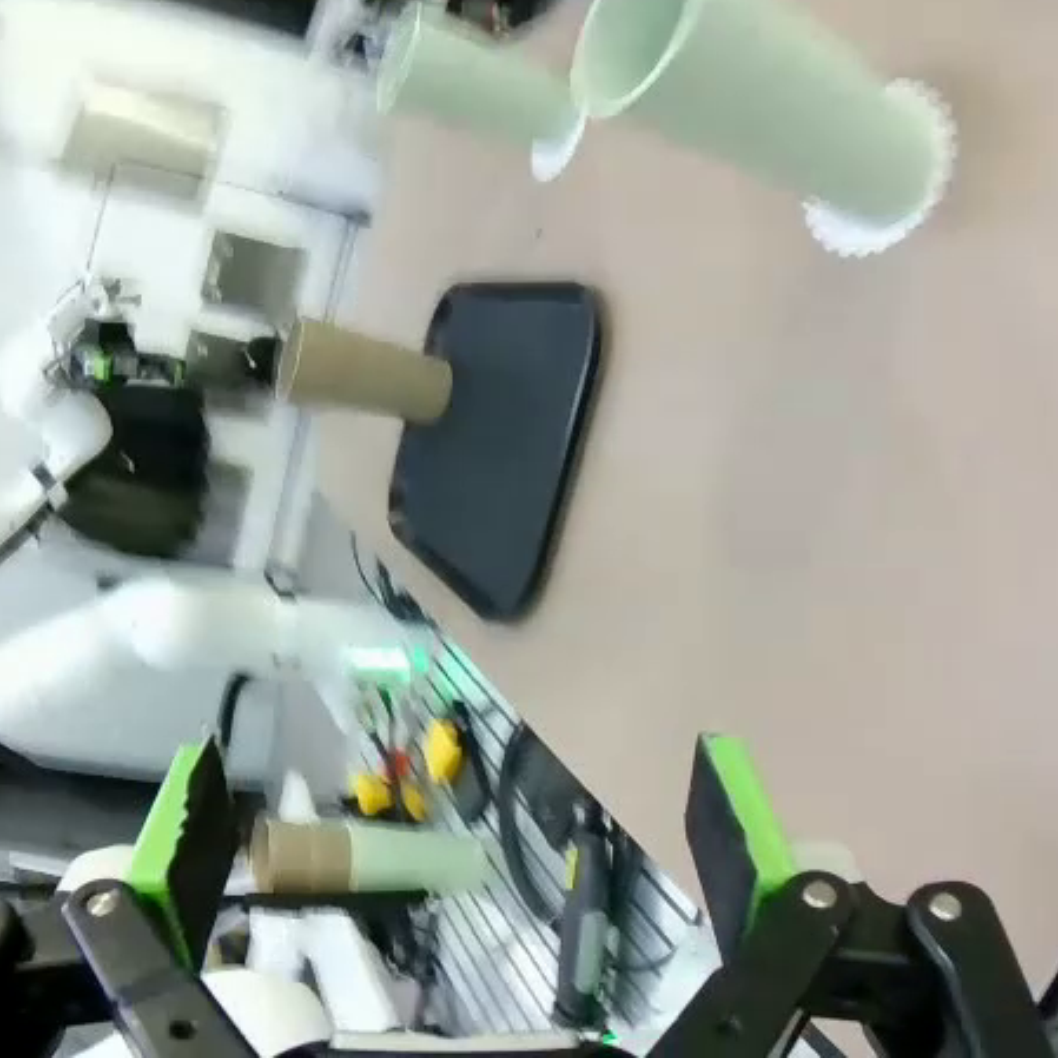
* **the tan cup seen at column 331, row 364 aperture needed:** 67 millimeters
* **the tan cup seen at column 331, row 364 long side:** 170 millimeters
* **the tan cup seen at column 331, row 364 camera distance:** 761 millimeters
